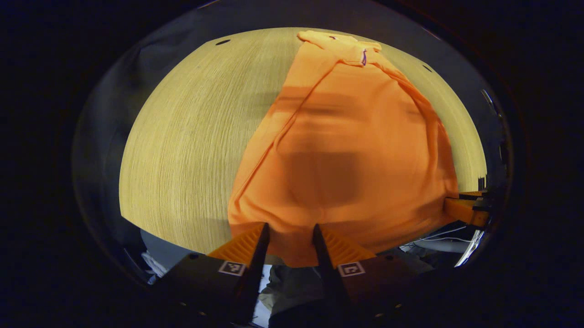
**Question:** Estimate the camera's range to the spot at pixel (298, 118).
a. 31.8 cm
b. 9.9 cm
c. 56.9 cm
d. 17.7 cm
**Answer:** d

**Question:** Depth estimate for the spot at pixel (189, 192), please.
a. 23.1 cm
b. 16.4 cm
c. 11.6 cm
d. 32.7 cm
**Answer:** b

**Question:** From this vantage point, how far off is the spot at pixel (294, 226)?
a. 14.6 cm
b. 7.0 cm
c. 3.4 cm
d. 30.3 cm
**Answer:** a

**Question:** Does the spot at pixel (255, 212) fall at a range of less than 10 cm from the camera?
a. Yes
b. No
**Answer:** b

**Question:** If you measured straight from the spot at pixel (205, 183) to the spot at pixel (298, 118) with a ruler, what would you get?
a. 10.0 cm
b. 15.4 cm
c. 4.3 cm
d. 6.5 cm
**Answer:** b

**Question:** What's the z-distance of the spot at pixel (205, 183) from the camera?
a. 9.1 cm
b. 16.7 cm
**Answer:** b

